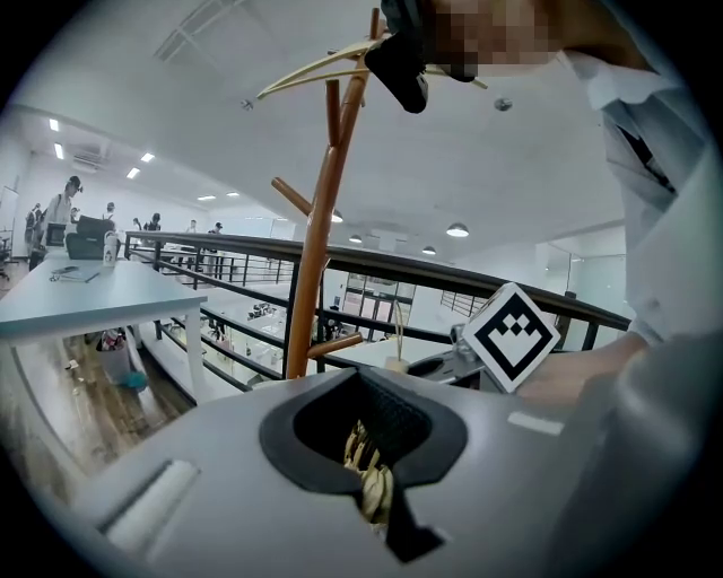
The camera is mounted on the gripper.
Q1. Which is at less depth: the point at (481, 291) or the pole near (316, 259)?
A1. The pole near (316, 259), by the look of it.

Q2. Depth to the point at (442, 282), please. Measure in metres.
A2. Around 0.489 m.

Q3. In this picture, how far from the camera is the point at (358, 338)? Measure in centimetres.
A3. I'd say 25.0 cm.

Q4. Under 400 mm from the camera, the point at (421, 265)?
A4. nope

